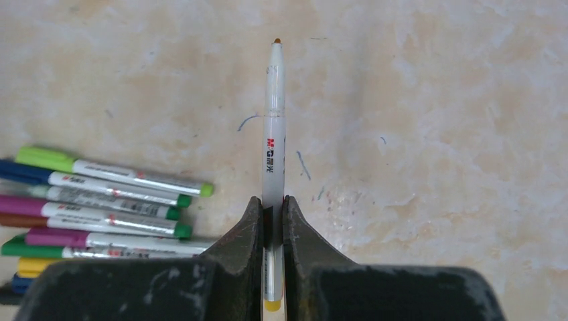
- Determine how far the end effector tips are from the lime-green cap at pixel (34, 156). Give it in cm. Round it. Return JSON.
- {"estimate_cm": 18}
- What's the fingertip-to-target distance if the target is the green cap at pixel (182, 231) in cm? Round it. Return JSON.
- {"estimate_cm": 9}
